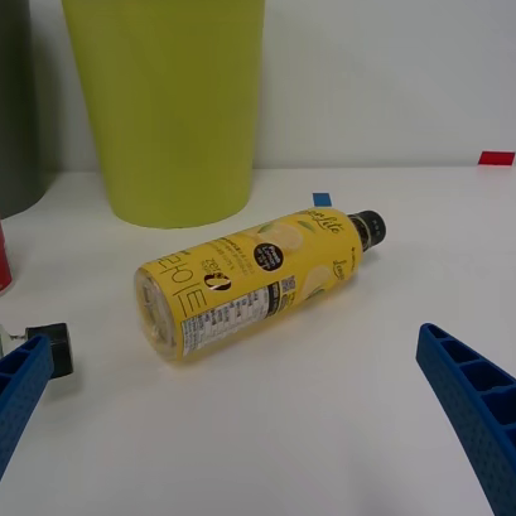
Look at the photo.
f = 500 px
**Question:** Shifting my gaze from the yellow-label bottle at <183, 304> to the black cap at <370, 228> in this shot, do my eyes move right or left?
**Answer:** right

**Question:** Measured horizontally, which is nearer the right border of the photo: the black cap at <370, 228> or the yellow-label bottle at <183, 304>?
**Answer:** the black cap

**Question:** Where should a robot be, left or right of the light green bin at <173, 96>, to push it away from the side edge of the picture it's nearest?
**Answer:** left

